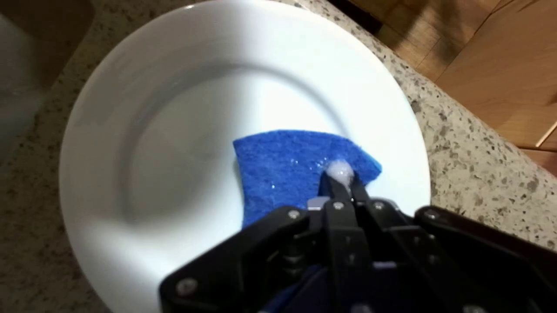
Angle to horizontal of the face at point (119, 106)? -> 18°.
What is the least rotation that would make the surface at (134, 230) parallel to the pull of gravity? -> 71°.
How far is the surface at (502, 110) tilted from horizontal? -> 87°.
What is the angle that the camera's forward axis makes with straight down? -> 6°.
